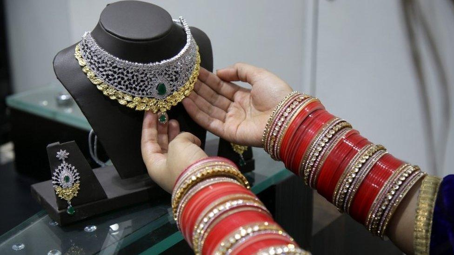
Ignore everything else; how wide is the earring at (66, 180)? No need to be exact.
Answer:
My estimate is 0.03 meters.
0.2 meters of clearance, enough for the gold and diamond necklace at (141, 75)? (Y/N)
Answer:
Y.
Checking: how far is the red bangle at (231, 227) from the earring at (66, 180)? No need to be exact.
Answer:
Straight line: 0.25 meters.
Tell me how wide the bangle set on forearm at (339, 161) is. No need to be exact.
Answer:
About 0.08 meters, judging by the image.
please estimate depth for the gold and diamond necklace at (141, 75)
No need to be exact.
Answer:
Around 0.96 meters.
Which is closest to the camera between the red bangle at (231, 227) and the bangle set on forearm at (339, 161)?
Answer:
Pretty sure it's the red bangle.
